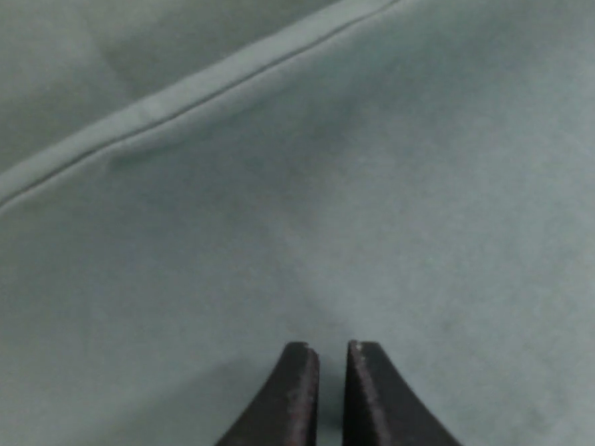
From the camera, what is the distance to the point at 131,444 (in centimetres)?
12.4

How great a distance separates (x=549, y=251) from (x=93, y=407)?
0.101 meters

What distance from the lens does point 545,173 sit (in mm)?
131

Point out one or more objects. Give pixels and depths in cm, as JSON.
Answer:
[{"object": "stitched hem", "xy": [157, 113], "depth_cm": 12.0}, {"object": "green fabric", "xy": [424, 186], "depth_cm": 12.9}]

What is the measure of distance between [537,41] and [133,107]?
0.085 meters

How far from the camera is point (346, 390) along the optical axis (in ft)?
0.386

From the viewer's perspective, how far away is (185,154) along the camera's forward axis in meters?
0.122

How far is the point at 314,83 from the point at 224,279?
0.144 feet

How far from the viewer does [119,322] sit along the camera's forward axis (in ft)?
0.400

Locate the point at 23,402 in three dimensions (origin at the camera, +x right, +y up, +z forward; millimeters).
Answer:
(-54, -36, 121)

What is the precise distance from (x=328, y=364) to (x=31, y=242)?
0.210 feet

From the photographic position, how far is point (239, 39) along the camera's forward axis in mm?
123

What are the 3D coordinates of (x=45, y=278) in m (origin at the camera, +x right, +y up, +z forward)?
(-0.049, -0.011, 0.120)

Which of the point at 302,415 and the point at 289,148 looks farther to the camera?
the point at 289,148

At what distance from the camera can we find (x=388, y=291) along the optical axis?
0.127 m

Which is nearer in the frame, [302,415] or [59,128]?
[302,415]

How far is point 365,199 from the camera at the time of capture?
0.417ft
